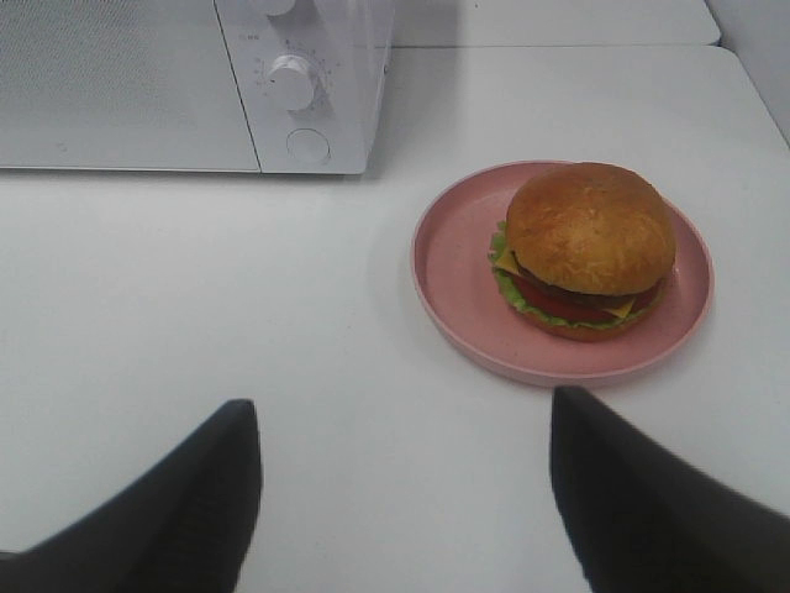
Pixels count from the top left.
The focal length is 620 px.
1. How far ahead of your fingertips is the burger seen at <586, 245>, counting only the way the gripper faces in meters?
0.241
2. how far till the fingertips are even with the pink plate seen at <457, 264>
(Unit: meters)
0.338
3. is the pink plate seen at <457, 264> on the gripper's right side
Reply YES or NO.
YES
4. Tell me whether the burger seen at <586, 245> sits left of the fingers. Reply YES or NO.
NO
